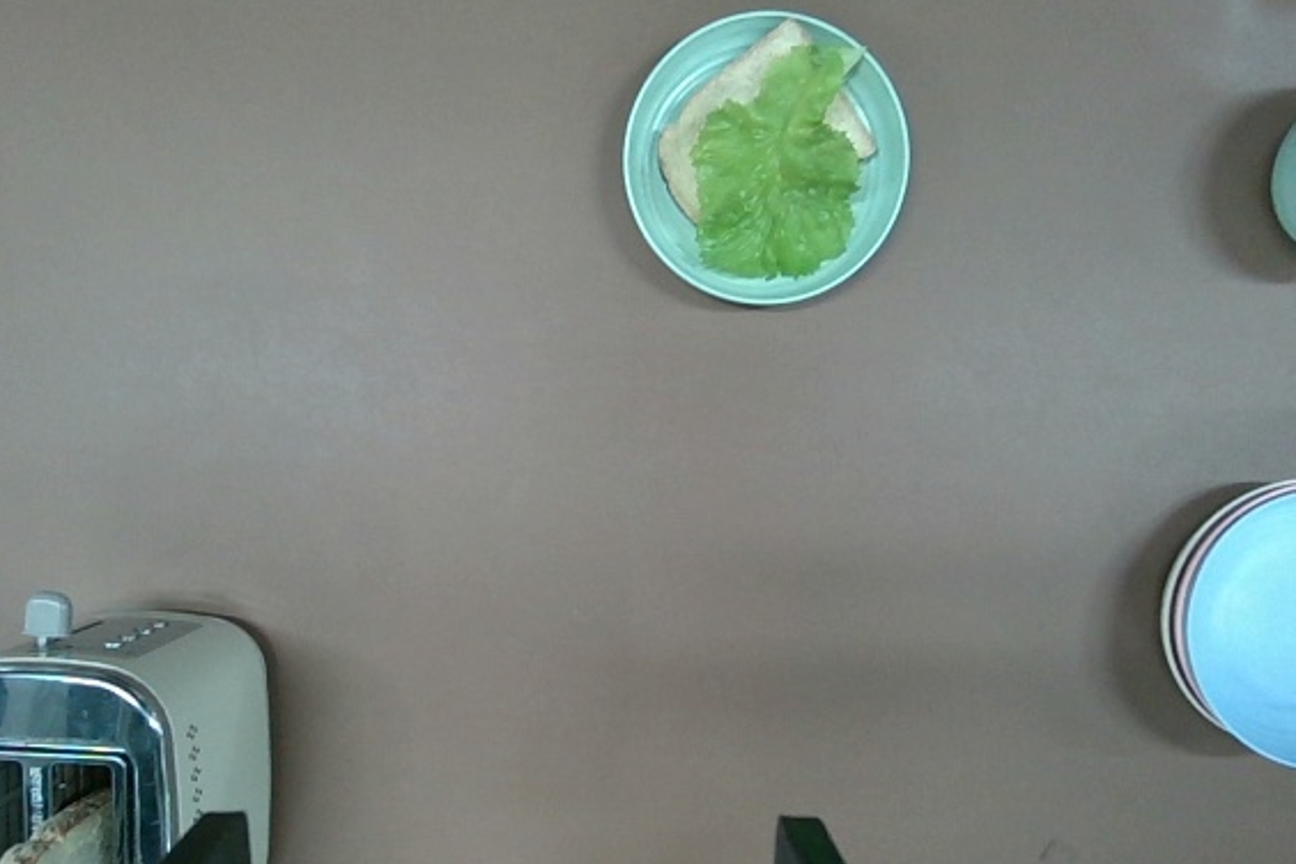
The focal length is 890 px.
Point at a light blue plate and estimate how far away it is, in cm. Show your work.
Position in the image: (1242, 598)
Edges: (1240, 515), (1240, 741)
Size in the image = 741 - 515 = 226 px
Actual size ≈ 16.2 cm
Depth = focal length * actual size / size in the image = 890 * 16.2 / 226 = 63.8 cm
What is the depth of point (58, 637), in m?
0.55
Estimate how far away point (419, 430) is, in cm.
65.8
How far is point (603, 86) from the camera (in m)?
0.64
